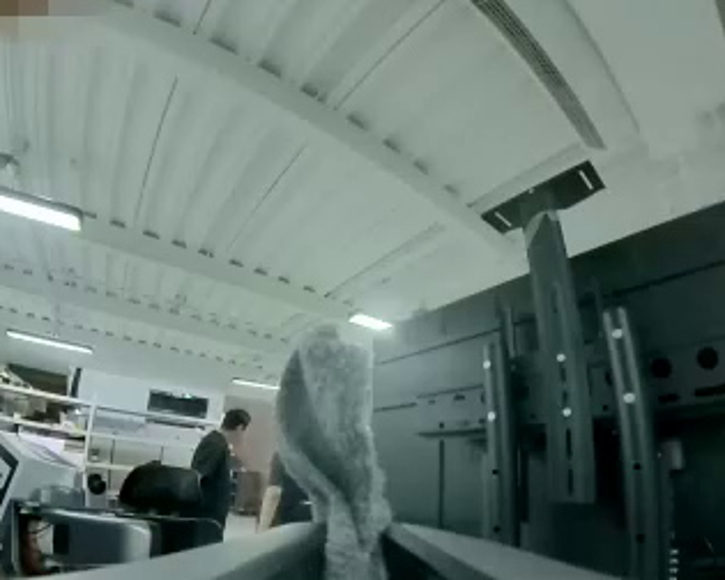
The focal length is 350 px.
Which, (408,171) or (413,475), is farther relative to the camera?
(408,171)

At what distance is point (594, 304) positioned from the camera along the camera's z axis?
0.571 metres

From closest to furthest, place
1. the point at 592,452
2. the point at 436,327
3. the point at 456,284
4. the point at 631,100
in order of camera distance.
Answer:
the point at 592,452 → the point at 436,327 → the point at 631,100 → the point at 456,284

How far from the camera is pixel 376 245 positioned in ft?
8.979

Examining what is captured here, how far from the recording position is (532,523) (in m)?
0.483

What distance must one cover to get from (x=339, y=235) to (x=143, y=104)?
1.540m

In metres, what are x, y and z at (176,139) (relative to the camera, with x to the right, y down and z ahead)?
(-1.062, -0.898, 1.852)

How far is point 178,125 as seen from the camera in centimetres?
176.7

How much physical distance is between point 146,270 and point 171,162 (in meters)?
1.512

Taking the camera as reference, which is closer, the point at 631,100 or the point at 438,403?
the point at 438,403

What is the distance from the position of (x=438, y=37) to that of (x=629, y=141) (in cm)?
98.1

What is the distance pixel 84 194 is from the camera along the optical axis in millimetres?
2160

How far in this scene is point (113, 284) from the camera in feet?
10.777

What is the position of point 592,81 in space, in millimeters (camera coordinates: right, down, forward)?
(889, -854, 1162)

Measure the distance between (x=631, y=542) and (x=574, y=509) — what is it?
15.0 cm

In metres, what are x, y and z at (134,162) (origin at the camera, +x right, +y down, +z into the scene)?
(-1.421, -0.847, 1.968)

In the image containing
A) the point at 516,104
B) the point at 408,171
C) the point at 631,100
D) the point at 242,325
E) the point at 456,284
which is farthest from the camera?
the point at 242,325

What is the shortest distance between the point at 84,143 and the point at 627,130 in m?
2.916

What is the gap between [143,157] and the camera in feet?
6.372

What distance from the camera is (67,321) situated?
4.037m

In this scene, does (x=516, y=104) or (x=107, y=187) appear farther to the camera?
(x=107, y=187)

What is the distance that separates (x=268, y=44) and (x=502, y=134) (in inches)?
48.86

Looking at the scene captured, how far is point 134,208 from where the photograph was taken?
2332 mm
